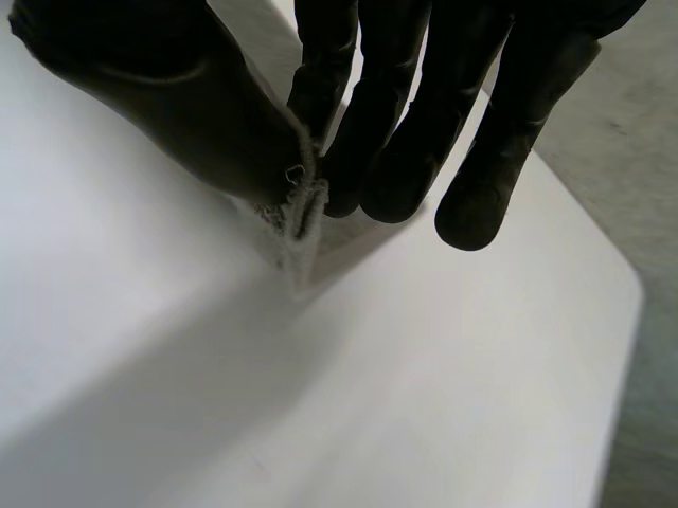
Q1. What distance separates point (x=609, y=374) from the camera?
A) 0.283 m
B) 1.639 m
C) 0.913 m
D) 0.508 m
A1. D

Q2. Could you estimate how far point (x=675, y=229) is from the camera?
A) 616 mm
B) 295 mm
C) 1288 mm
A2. A

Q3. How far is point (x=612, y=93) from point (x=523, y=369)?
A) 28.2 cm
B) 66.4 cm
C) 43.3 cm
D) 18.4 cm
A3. C

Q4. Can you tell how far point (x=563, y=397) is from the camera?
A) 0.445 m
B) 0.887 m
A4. A

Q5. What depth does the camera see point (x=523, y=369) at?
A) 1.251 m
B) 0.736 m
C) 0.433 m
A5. C

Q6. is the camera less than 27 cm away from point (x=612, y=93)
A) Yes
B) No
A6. B

